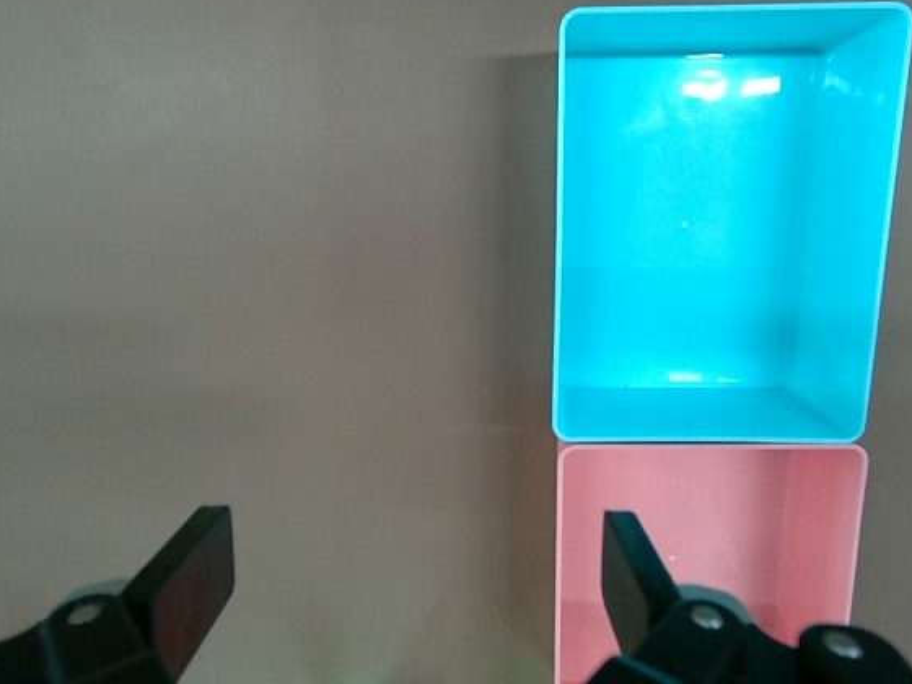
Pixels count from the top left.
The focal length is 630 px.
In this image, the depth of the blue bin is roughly 54.2 centimeters.
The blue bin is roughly 25.0 centimeters across.
